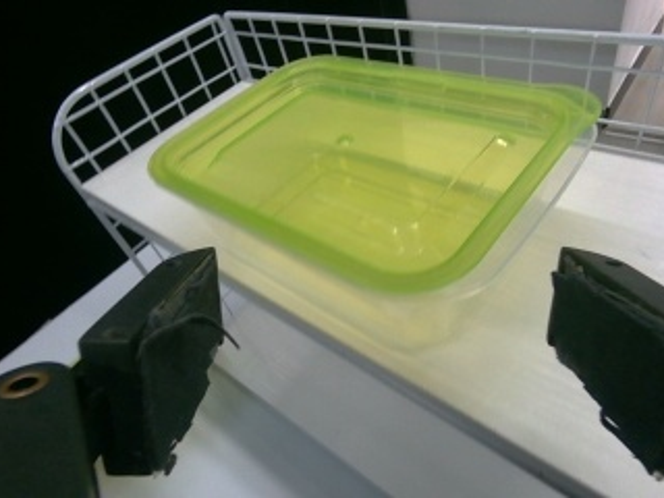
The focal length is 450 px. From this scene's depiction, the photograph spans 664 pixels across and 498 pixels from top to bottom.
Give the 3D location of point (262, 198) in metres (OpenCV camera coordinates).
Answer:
(-0.026, -0.019, 0.168)

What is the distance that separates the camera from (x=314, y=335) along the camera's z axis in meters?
0.180

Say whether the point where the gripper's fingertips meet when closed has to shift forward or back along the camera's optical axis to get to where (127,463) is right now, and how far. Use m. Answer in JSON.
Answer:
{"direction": "back", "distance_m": 0.041}

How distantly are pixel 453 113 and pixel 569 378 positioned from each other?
0.355 ft

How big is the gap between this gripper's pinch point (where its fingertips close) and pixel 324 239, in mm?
29

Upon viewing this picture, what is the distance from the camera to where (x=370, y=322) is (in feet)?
0.551

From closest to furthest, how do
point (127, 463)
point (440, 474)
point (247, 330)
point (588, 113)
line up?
point (127, 463) → point (588, 113) → point (440, 474) → point (247, 330)

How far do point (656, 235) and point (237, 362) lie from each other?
33.0 cm

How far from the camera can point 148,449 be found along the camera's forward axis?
70 millimetres

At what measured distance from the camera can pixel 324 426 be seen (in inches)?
13.44

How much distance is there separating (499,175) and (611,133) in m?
1.639

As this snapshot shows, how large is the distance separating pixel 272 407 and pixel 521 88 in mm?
300

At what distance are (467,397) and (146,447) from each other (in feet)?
0.331

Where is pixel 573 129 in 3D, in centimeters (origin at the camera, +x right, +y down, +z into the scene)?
(8.0, -3.9, 14.5)

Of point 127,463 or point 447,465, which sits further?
point 447,465

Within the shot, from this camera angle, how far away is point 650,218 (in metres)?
0.171

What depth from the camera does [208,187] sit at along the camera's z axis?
0.169m

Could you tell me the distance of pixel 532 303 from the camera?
0.158 meters

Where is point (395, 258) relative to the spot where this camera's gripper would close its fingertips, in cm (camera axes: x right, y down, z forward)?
(0.5, -0.4, 1.5)

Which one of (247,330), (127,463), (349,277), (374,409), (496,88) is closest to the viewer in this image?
(127,463)

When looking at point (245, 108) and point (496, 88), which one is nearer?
point (496, 88)

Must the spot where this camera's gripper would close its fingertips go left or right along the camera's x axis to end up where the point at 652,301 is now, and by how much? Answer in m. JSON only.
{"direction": "right", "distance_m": 0.038}

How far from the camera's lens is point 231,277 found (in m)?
0.204

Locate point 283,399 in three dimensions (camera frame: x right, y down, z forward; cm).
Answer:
(-3.9, 12.1, 36.5)

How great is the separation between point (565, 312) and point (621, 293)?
13 mm

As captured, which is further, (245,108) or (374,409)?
(374,409)

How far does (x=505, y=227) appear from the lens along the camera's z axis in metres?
0.121
